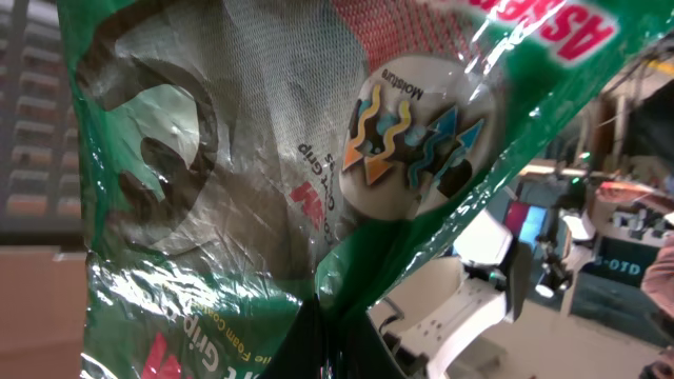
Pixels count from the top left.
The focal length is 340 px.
From the viewpoint of this photo, the spot at pixel <326, 303> is 0.08 m away.
The z-distance from the camera to the spot at pixel <632, 262> is 2.68 m.
In this image, the depth of the spot at pixel <342, 326> is roughly 0.08 m.
From where the picture was taken, the spot at pixel <532, 359> is about 2.93 m away.
